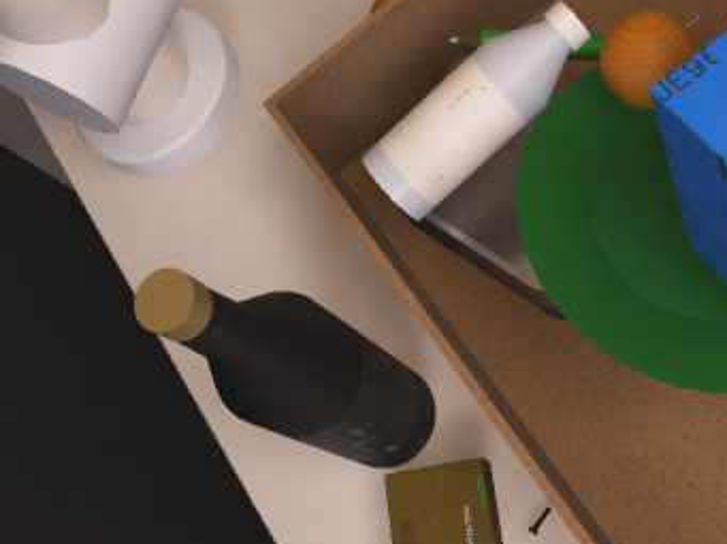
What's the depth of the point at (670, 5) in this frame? 73.6 cm
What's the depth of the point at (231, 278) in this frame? 79.9 cm
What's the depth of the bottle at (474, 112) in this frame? 61.4 cm
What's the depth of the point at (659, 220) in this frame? 60.9 cm
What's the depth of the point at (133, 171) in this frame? 84.6 cm
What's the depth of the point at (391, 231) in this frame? 75.9 cm
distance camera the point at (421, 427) 68.0 cm
